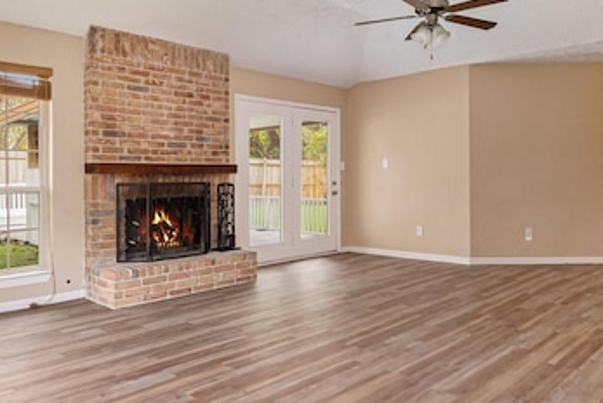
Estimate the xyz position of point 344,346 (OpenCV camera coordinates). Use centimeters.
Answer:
(29, 100, 354)

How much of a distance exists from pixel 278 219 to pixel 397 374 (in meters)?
4.14

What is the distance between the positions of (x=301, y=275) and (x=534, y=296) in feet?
8.20

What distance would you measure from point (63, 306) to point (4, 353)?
1.24 meters

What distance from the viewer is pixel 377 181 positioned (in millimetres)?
7626

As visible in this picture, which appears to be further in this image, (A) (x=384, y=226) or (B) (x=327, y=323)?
(A) (x=384, y=226)

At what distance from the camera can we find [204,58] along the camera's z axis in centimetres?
578

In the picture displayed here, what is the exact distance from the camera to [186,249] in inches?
219

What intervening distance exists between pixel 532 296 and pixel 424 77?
3.43 m

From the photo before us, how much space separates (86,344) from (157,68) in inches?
117

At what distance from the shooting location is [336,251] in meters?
7.81

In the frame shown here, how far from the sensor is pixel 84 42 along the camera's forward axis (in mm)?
4845

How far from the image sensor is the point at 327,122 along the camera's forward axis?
25.1 feet

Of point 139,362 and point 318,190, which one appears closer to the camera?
point 139,362

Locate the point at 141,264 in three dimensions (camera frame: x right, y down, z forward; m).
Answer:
(-1.54, 0.61, 4.86)

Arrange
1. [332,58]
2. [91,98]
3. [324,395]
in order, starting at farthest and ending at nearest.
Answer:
[332,58] > [91,98] > [324,395]

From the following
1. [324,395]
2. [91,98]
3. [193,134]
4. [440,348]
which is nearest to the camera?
[324,395]

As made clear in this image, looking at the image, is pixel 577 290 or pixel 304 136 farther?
pixel 304 136

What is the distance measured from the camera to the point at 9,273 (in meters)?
4.55

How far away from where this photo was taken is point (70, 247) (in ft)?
15.9

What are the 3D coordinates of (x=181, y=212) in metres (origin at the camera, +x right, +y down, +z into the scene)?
(-1.33, 0.12, 5.58)

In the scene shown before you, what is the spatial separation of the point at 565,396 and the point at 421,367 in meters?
0.78

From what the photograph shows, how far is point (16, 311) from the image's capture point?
14.6 ft
